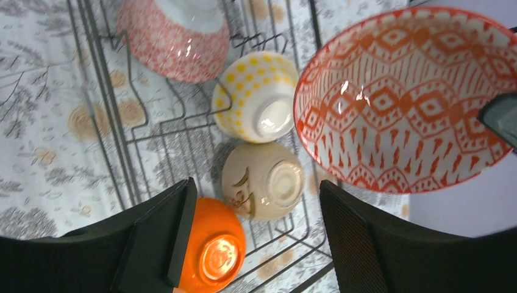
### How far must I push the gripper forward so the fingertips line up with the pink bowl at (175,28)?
14.7 centimetres.

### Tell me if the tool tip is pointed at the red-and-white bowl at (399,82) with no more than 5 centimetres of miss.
No.

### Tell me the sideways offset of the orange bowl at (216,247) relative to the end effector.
4.4 centimetres to the left.

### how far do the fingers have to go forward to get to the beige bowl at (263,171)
10.1 centimetres.

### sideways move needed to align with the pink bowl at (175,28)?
7.3 centimetres to the left.

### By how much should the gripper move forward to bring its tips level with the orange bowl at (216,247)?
1.7 centimetres.

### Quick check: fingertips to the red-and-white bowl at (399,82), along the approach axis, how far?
6.6 centimetres.

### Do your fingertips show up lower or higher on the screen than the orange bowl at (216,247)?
Higher.

